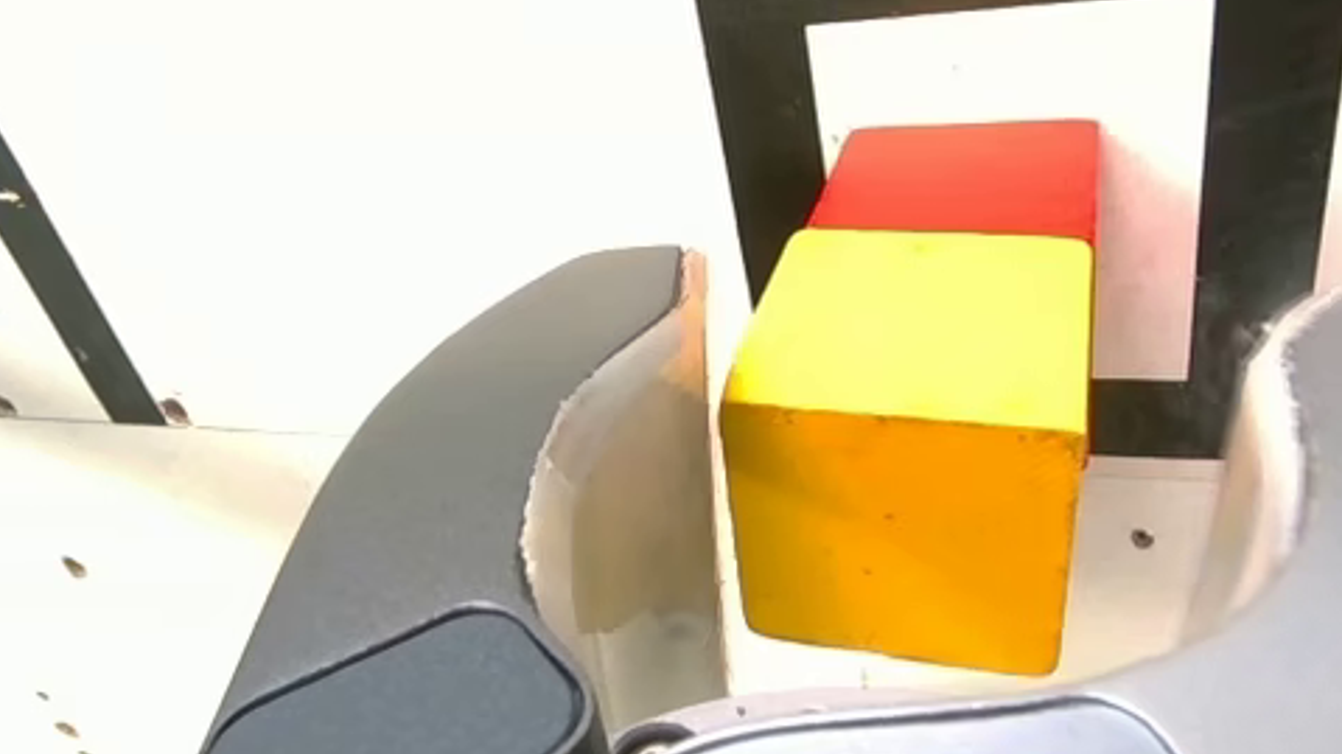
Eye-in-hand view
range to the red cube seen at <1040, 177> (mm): 160
